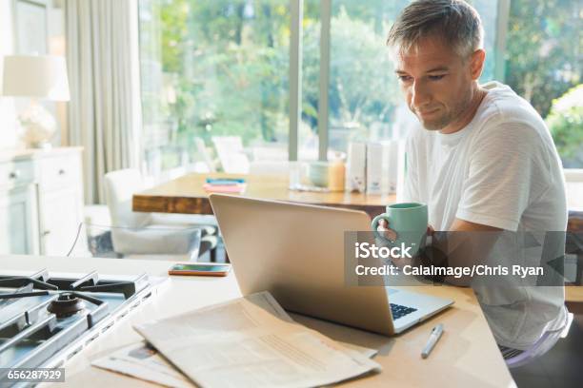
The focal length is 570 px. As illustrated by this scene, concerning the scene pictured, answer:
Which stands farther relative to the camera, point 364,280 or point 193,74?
point 193,74

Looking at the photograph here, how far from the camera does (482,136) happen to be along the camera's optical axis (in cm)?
125

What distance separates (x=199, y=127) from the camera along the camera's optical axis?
5.49m

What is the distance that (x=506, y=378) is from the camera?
714mm

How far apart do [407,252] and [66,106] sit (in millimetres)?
4975

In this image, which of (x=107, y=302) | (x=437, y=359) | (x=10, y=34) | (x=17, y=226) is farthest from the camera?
(x=10, y=34)

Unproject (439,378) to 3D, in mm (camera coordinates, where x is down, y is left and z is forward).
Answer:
(233, -187, 714)

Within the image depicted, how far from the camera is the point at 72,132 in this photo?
17.7 ft

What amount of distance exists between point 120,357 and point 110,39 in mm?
5022

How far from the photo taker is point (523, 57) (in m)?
4.84

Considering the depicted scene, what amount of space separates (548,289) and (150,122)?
4837 millimetres

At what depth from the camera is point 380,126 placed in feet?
16.9

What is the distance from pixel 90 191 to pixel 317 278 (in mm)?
4950

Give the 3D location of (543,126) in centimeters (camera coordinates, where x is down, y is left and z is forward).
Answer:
(-15, -55, 124)

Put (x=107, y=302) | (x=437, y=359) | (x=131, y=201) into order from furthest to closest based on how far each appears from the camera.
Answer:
(x=131, y=201) > (x=107, y=302) > (x=437, y=359)

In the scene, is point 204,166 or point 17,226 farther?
point 204,166

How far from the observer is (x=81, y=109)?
5363 mm

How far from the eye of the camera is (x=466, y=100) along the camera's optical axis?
1.35 m

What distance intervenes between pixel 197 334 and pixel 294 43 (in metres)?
4.54

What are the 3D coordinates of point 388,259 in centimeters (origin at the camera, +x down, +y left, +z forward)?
(14, -20, 119)

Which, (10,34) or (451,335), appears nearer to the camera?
(451,335)

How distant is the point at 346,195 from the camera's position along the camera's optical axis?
2.79 meters

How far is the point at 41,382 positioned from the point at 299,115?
463 centimetres
